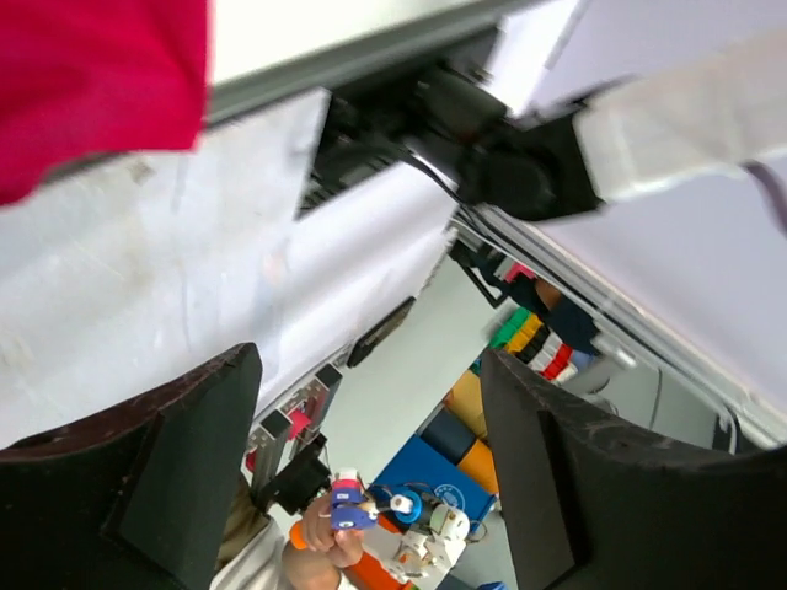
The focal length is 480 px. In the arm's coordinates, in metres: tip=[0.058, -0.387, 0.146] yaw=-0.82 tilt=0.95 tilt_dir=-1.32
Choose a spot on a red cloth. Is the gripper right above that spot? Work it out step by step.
Red cloth: at (102, 74)
Going straight down, the gripper lands at: (123, 153)
Offset right in the image ≈ 0.010 m, ignoring height (the point only appears left of the landing spot because of the viewpoint)
Offset up in the image ≈ 0.031 m
Image right, in the arm's axes = (cos(yaw), sin(yaw)) = (cos(-0.82), sin(-0.82)) = (0.682, -0.731)
Image up, in the arm's axes = (-sin(yaw), cos(yaw)) = (0.731, 0.682)
Move = offset right × image right + offset up × image up = 0.010 × (0.682, -0.731) + 0.031 × (0.731, 0.682) = (0.029, 0.014) m
Target = tip + move = (0.058, -0.387) + (0.029, 0.014) = (0.087, -0.373) m
Length of the move = √(0.029² + 0.014²) = 0.032 m
Lined up (within 0.02 m)? 0.032 ≥ 0.02, so no
